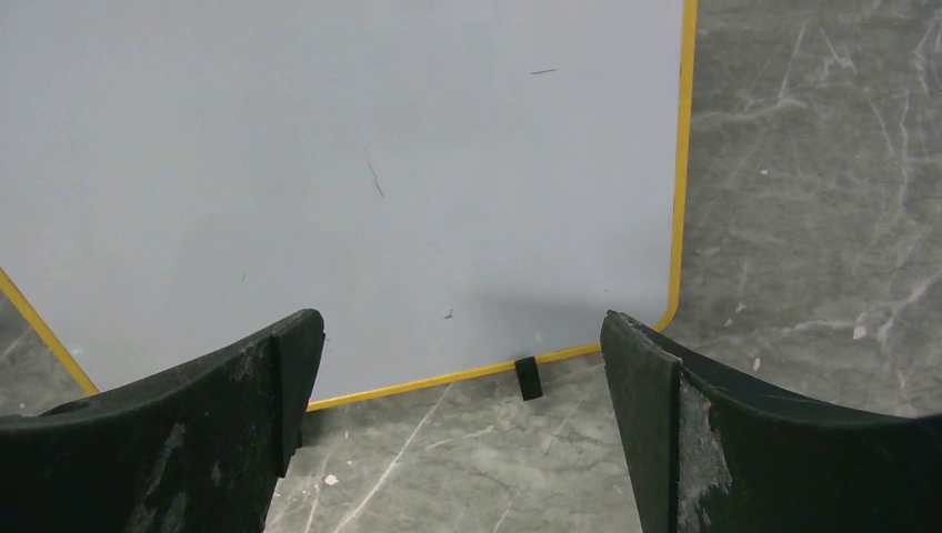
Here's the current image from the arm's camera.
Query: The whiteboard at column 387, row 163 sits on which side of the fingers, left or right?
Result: left
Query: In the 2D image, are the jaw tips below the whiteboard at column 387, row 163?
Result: yes
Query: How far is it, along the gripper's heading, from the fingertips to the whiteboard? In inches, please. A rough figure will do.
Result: 4 inches
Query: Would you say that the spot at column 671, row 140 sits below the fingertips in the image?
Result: no
